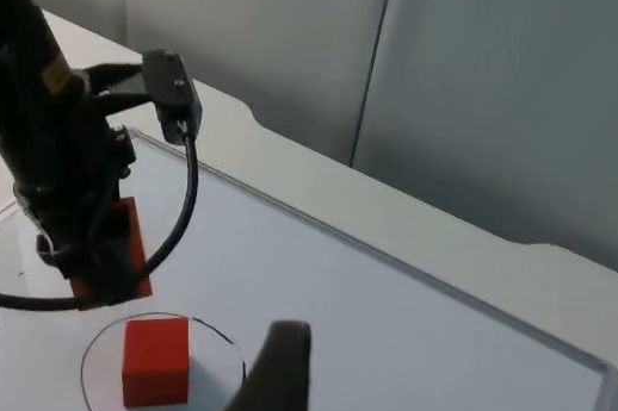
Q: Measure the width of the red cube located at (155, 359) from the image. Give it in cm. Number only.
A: 4.9
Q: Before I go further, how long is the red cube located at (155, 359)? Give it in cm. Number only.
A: 6.9
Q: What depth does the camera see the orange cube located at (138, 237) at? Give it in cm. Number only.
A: 46.3
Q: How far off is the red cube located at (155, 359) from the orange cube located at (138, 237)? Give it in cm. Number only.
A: 13.7
